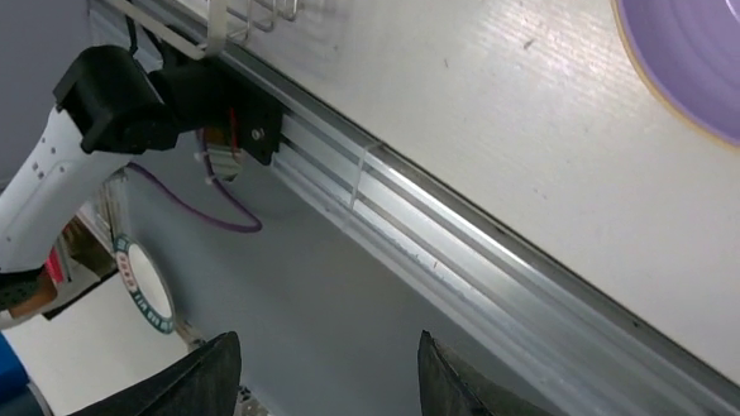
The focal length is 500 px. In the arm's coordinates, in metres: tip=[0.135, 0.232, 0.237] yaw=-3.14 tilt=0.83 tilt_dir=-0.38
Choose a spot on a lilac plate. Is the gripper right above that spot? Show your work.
Lilac plate: pixel (679, 24)
Spot straight below the gripper: (619, 159)
Offset right in the image ≈ 0.012 m
Offset up in the image ≈ 0.071 m
Image right, in the arm's axes = (cos(yaw), sin(yaw)) = (cos(-3.14), sin(-3.14)) = (-1.000, -0.002)
Image up, in the arm's axes = (-sin(yaw), cos(yaw)) = (0.002, -1.000)
Move = offset right · image right + offset up · image up = 0.012 · (-1.000, -0.002) + 0.071 · (0.002, -1.000) = (-0.012, -0.071) m
New position = tip + move = (0.135, 0.232) + (-0.012, -0.071) = (0.123, 0.161) m
Length of the move = √((-0.012)² + (-0.071)²) = 0.072 m
Lined up (within 0.02 m)? 0.072 ≥ 0.02, so no
